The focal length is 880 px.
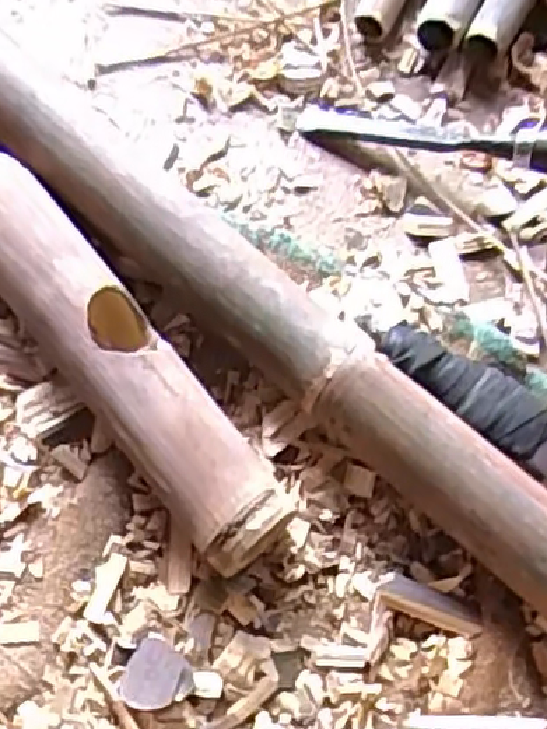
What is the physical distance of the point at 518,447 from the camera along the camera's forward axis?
0.48 meters

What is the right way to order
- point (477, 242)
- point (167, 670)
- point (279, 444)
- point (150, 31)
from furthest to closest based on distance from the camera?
point (150, 31), point (477, 242), point (279, 444), point (167, 670)

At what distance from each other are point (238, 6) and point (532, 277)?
0.27 meters

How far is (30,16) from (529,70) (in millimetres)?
329

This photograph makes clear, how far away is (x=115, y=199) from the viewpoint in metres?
0.51

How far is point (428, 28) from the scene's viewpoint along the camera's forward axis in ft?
1.92

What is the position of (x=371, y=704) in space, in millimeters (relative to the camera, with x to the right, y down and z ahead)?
(51, 176, 435)

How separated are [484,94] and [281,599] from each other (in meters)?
0.35

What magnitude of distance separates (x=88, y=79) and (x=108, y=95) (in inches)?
0.73

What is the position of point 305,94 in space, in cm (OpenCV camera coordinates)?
(2.0, -16.9, 59.1)

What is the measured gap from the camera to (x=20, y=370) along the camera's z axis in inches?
20.32

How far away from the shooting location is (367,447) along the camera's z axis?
459 millimetres

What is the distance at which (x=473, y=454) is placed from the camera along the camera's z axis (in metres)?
0.44

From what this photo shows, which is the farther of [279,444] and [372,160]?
[372,160]

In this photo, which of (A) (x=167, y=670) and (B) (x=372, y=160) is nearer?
(A) (x=167, y=670)

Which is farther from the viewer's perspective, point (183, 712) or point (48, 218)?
point (48, 218)

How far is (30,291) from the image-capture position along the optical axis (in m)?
0.48

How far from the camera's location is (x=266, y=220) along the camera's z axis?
562mm

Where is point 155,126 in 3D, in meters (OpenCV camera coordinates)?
(-0.075, -0.149, 0.589)

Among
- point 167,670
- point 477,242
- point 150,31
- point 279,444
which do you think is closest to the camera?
point 167,670

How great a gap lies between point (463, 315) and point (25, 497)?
0.27 metres

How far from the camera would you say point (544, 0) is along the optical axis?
0.60 m

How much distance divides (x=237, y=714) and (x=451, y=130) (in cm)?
36.9
